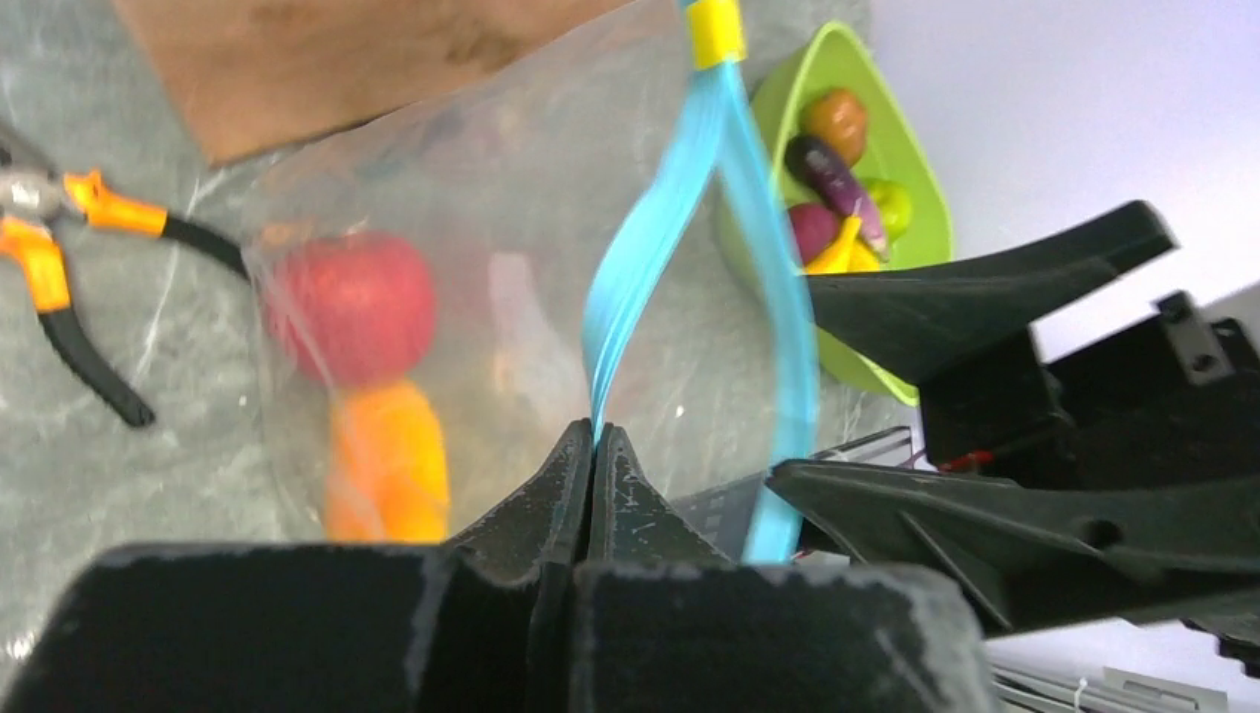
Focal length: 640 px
Question: What's the camera's distance to the orange at 387,505? Measure in m. Leave out the unit.
Answer: 0.323

Question: Measure the width of the red apple at 348,308 from the image. Measure in m. Leave out the unit.
Answer: 0.082

